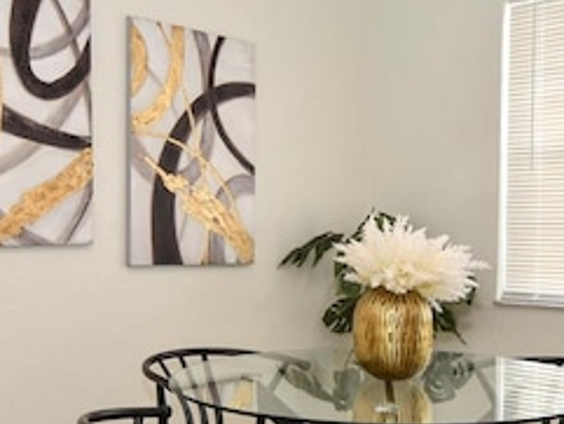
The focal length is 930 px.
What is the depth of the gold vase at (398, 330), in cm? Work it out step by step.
Endpoints: (388, 290), (388, 383)
True size ~ 25.2 cm
Apparent size = 383 - 290 = 93 px
Distance from the camera = focal length * true size / apparent size = 930 * 25.2 / 93 = 252.0 cm
